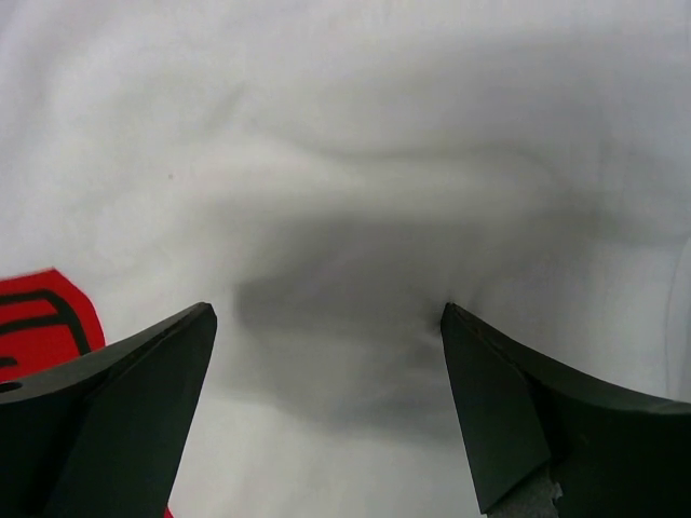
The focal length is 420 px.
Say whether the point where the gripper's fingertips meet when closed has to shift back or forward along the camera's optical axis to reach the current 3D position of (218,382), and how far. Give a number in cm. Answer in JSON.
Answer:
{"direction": "forward", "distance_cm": 3.6}

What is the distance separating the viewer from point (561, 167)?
0.12 metres

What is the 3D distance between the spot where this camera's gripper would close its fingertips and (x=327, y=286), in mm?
11

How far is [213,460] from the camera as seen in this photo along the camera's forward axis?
20.4cm

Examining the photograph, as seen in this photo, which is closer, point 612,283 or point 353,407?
point 612,283

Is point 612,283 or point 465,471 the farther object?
point 465,471

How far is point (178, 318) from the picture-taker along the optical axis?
0.12 metres

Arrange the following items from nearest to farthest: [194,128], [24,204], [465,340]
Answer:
[465,340]
[194,128]
[24,204]

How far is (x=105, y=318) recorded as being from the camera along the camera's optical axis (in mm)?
186

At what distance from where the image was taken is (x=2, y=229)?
0.588ft

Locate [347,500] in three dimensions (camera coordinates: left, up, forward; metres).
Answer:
(-0.001, -0.109, 0.195)

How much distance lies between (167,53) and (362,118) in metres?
0.07

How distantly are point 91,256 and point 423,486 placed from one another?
0.17 metres

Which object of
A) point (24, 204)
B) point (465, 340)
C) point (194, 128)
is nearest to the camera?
point (465, 340)

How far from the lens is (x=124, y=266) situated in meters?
0.17

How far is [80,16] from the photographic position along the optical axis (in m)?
0.14

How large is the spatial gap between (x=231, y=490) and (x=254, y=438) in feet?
0.13

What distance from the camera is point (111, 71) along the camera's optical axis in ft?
0.47

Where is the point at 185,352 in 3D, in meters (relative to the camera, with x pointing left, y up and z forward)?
(0.046, -0.025, 0.121)

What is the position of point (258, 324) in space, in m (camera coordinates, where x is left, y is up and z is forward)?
(0.035, -0.024, 0.169)

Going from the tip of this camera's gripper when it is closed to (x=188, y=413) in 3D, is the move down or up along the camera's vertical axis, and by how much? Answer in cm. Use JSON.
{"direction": "down", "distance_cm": 2.8}

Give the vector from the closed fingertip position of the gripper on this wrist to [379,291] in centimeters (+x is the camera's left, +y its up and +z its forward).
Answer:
(-1.8, 0.7, 0.3)

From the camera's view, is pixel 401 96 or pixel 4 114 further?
pixel 4 114

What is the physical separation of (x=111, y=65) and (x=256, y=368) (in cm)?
12.4

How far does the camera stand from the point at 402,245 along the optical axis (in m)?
0.14

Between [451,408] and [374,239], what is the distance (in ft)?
0.24

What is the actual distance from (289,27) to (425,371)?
12.7cm
